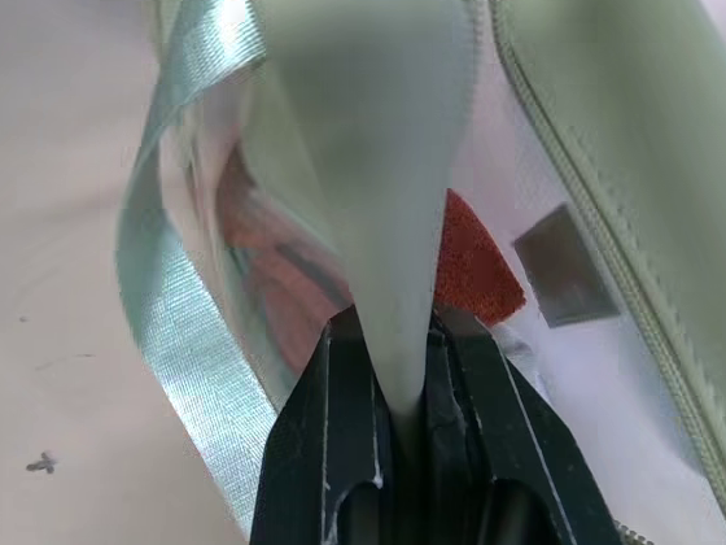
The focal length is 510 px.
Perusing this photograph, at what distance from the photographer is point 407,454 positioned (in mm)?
66

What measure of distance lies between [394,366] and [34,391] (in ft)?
0.526

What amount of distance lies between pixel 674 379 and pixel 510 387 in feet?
0.132

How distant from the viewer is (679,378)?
87mm

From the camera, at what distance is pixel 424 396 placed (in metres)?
0.066

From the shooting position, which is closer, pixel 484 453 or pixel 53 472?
pixel 484 453

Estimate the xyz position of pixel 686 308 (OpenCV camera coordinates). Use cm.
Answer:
(5.4, 0.6, 8.7)

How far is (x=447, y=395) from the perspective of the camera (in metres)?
0.066

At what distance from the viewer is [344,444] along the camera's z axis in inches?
2.32

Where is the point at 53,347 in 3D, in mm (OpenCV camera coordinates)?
(-110, 27, 176)

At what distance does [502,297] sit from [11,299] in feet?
0.561

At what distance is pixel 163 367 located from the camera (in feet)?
0.368

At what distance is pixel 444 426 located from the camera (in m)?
0.062

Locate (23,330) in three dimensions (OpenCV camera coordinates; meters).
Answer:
(-0.121, 0.021, 0.175)

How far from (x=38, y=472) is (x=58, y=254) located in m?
0.077

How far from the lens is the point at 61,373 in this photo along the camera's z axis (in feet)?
0.570

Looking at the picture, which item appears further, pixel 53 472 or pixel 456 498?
pixel 53 472

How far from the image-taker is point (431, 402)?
64mm

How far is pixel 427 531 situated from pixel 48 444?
15.6 cm

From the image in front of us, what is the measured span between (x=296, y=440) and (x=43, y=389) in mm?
153
